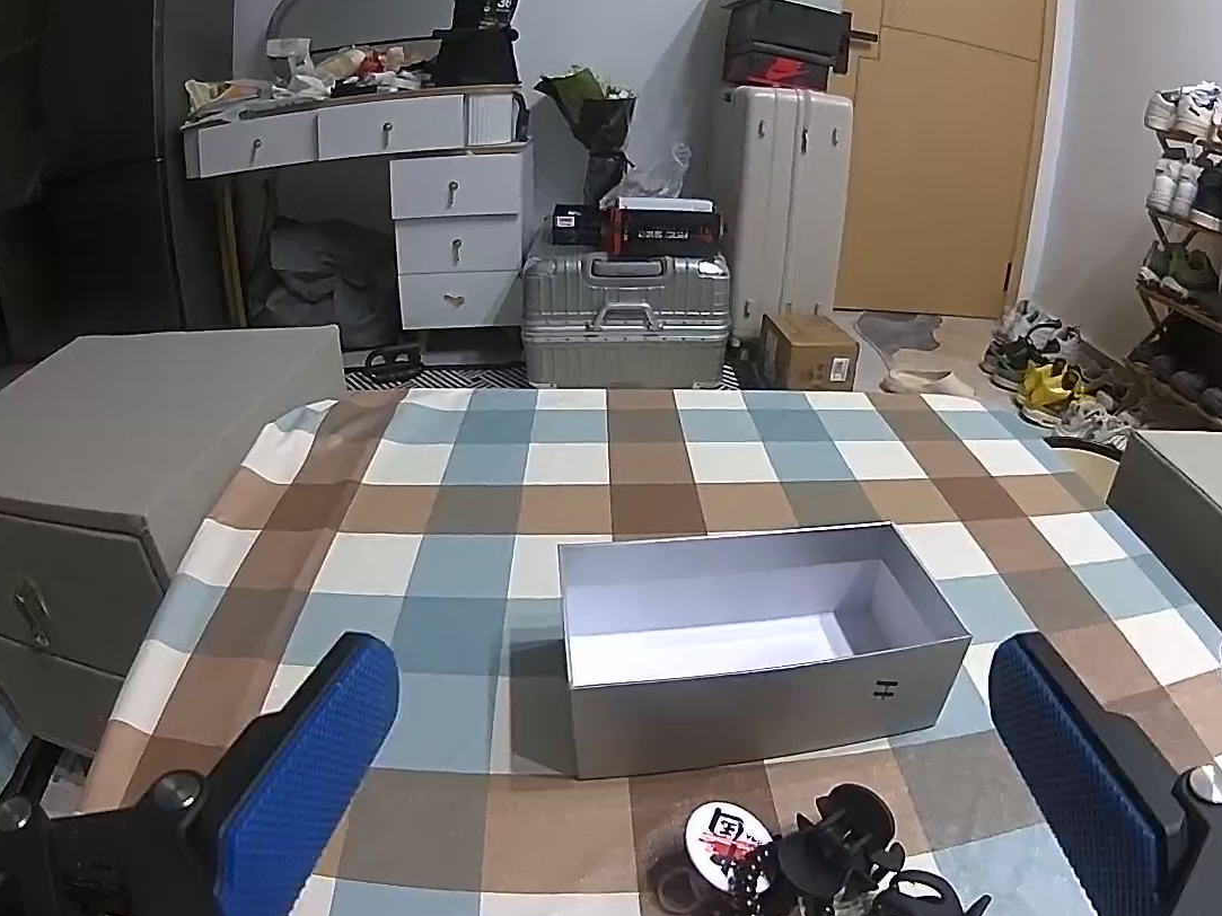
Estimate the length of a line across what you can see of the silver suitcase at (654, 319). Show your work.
Physical size ≈ 47.2 cm
Endpoints: (523, 314), (729, 322)
Size in pixels = √((729 - 523)² + (322 - 314)²) = 206 px
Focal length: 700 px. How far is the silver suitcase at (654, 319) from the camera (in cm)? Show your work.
Depth = focal length · physical size / size in pixels = 700 · 47.2 / 206 = 160.4 cm
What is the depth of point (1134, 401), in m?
1.593
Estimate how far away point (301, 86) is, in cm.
140.3
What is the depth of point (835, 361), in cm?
160.0
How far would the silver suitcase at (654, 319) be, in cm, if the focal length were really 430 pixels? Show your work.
Depth = focal length · physical size / size in pixels = 430 · 47.2 / 206 = 98.5 cm
